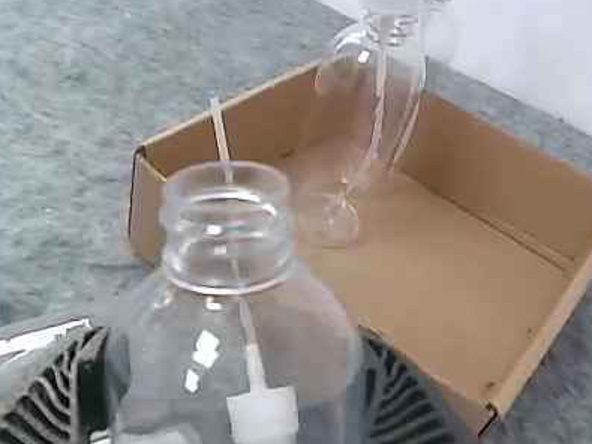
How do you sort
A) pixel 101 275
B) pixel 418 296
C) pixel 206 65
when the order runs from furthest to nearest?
pixel 206 65 → pixel 418 296 → pixel 101 275

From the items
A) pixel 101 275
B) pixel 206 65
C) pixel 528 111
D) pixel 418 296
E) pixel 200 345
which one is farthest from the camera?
pixel 528 111

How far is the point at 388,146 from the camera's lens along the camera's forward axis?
30.4cm

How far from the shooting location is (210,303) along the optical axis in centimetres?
10.4

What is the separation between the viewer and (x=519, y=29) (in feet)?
1.479

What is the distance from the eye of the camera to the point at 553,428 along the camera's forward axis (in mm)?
272

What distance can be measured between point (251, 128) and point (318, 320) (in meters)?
0.203

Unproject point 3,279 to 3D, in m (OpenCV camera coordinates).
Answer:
(-0.114, 0.023, 0.255)

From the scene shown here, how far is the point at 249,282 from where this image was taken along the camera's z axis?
104 mm

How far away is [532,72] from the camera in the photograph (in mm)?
460

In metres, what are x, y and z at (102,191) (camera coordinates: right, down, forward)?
(-0.089, -0.014, 0.305)

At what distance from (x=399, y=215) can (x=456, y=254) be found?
0.033 meters

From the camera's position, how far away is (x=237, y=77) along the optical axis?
0.407 m

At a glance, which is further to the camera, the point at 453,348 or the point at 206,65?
the point at 206,65

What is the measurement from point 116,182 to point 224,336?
0.223 metres

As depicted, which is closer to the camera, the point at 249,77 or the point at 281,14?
the point at 249,77

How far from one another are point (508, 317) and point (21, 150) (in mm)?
236

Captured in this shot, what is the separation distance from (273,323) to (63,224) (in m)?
0.203

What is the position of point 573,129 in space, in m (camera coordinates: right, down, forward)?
(0.179, -0.060, 0.455)

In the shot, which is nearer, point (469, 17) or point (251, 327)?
point (251, 327)

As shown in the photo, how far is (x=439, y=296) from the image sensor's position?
0.307 m

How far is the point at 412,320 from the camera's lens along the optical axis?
0.959ft

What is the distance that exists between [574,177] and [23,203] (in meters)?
0.247
